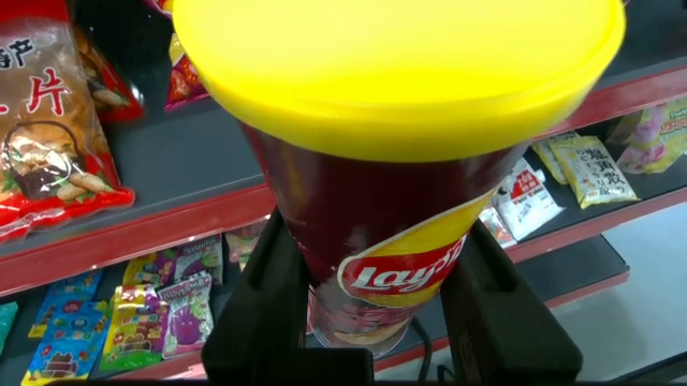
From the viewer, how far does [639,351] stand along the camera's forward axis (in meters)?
1.10

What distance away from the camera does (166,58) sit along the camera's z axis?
51.4 cm

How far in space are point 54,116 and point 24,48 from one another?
0.08m

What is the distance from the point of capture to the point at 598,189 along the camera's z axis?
2.586 ft

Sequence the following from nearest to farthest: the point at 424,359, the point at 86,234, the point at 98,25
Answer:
the point at 86,234 → the point at 98,25 → the point at 424,359

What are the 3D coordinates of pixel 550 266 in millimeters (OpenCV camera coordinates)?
(676, 212, 1140)

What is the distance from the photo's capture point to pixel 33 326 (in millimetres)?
743

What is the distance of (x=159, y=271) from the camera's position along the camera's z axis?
77.1 centimetres

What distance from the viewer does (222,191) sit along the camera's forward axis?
0.35m

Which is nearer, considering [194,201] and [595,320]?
[194,201]

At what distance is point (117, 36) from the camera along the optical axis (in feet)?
1.62

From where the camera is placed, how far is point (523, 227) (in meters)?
0.75

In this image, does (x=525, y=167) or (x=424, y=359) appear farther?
(x=424, y=359)

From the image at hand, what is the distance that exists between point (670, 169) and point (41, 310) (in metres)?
1.47

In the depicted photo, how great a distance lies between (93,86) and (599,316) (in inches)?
57.42

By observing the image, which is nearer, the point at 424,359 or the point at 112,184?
the point at 112,184

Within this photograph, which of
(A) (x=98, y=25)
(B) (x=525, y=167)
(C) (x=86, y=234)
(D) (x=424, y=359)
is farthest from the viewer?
(D) (x=424, y=359)

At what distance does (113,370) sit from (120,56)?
57.2cm

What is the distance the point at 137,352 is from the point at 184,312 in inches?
4.35

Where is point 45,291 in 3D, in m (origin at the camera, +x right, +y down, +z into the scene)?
(-0.665, 0.200, 0.780)

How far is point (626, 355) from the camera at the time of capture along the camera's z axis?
43.19 inches

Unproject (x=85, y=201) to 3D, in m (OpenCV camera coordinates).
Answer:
(-0.256, -0.001, 0.347)

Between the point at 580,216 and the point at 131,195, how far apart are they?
2.797ft
